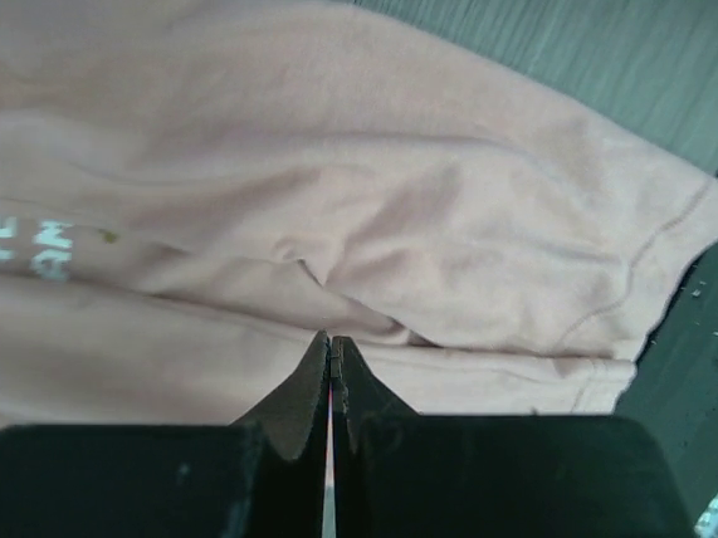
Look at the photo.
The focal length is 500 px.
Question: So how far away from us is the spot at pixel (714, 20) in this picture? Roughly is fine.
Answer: 22 cm

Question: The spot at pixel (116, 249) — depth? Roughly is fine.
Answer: 19 cm

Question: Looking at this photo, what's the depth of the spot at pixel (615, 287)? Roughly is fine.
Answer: 25 cm

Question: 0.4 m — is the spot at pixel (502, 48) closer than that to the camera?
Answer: yes

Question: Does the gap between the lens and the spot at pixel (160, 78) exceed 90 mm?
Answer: yes

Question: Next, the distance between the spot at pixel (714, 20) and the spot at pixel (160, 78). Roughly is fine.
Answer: 24 cm

